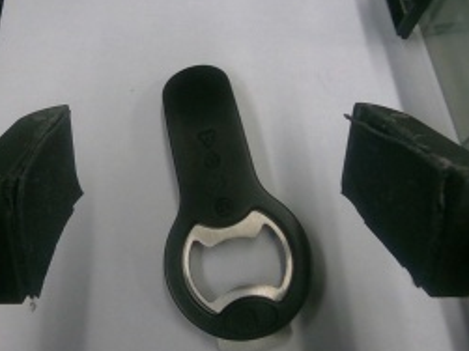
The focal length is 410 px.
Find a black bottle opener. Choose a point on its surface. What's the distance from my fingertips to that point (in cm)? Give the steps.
Where the fingertips would meet: at (212, 163), depth ≈ 11.2 cm
Black bottle opener: at (228, 208), depth ≈ 13.0 cm
Ahead = object depth − fingertip depth = 13.0 − 11.2 = 1.8 cm
Right of the fingertips ≈ 0.7 cm
Down from the fingertips ≈ 1.5 cm
Distance = √(ahead² + right² + down²) = √(1.8² + 0.7² + 1.5²) = 2.4 cm
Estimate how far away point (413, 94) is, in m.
0.14
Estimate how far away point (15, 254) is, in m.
0.07
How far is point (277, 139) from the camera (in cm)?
14.5
